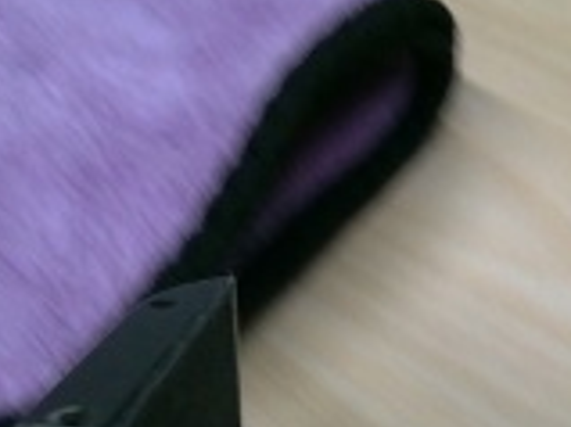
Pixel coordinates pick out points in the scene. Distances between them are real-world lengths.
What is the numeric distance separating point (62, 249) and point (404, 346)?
0.214ft

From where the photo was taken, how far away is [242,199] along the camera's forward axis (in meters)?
0.141

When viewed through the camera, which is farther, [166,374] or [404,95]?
[404,95]

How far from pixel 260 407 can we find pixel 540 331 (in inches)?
2.12

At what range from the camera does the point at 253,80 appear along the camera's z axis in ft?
0.534

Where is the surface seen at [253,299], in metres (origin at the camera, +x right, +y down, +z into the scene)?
(-0.006, 0.017, 0.157)

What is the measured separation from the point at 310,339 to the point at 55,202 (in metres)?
0.055

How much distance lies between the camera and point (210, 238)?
139 millimetres

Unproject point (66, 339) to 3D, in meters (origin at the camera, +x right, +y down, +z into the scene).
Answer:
(-0.035, 0.021, 0.133)

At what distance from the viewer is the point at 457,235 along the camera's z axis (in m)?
0.158

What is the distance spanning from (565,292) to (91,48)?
0.117 m

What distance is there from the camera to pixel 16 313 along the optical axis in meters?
0.146

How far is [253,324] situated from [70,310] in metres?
0.033

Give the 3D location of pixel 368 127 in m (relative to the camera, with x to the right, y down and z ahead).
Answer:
(0.018, -0.018, 0.166)

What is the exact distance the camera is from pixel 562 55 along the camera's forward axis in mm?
185

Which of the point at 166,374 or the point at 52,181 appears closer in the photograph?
the point at 166,374

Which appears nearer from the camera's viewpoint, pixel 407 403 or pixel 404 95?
pixel 407 403

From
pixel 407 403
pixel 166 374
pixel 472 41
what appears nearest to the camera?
pixel 166 374

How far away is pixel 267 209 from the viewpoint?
0.152 m

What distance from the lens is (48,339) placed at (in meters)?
0.139

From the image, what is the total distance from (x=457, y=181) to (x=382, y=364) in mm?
47

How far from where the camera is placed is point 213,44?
0.572 ft

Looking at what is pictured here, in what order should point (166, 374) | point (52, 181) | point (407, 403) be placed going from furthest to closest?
point (52, 181) → point (407, 403) → point (166, 374)
